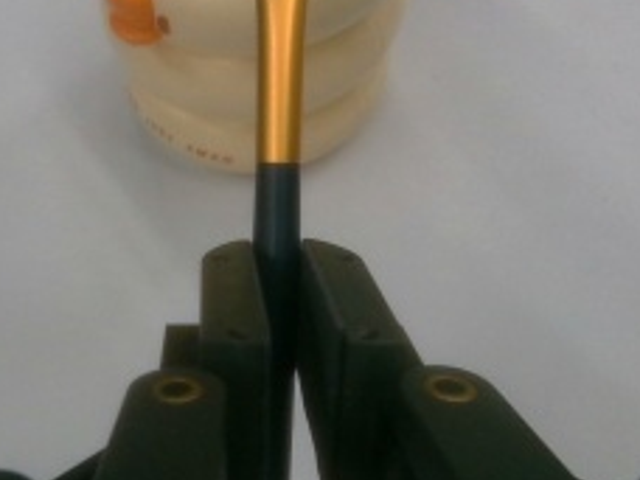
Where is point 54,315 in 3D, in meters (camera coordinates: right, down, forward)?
(-0.096, 0.028, 0.210)

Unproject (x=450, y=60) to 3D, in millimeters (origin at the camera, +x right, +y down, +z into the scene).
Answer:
(53, -75, 269)

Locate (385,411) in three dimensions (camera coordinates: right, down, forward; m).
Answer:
(0.007, 0.020, 0.074)

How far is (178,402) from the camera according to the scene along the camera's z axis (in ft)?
0.21

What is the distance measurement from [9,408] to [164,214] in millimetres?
89

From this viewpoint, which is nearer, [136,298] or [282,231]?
[282,231]

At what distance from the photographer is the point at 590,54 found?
0.27 meters

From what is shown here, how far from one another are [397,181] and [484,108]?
5.0cm

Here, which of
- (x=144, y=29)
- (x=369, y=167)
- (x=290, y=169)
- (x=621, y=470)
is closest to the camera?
(x=290, y=169)

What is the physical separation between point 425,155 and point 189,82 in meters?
0.10

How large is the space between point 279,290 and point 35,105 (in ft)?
0.68

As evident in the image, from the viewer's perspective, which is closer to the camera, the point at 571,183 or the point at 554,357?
the point at 554,357

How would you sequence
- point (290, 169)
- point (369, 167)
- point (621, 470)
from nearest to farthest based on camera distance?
point (290, 169) < point (621, 470) < point (369, 167)

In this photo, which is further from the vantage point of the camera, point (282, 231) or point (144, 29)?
point (144, 29)

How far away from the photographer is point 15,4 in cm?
26.7

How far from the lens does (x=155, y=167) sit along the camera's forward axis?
23.8 centimetres

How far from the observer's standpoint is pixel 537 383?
0.21m

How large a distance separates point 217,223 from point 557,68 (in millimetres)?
154

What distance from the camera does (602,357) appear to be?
221 millimetres

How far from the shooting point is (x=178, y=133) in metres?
0.22

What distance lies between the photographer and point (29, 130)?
24.0cm

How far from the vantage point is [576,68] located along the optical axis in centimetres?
27.1

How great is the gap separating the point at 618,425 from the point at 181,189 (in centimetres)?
17.0
